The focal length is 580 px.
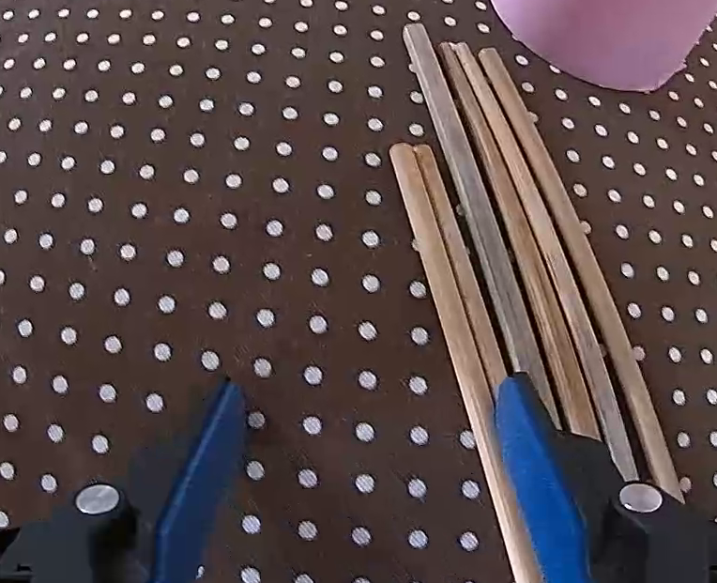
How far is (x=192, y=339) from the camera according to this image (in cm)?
12.9

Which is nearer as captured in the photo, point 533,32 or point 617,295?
point 617,295

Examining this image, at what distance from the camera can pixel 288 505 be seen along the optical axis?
0.118 m

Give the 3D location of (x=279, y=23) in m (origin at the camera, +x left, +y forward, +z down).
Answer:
(0.025, 0.165, -0.082)

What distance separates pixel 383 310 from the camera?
135mm

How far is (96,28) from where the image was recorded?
0.522 feet

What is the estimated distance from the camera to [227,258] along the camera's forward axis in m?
0.136

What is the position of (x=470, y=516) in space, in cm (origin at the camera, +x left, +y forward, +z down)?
(-2.4, 12.0, 5.0)

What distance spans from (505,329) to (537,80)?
8.6 cm

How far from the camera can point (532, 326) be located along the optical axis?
133mm

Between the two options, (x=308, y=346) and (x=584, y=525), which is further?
(x=308, y=346)

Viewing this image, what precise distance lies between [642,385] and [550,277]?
36 mm

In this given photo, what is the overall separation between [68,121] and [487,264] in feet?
0.395

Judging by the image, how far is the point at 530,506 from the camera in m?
0.094

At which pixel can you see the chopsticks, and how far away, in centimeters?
[517, 265], 13.8 centimeters

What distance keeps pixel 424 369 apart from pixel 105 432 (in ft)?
0.241

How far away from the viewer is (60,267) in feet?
0.431

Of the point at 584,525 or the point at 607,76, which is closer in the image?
the point at 584,525

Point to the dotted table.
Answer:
(85, 152)
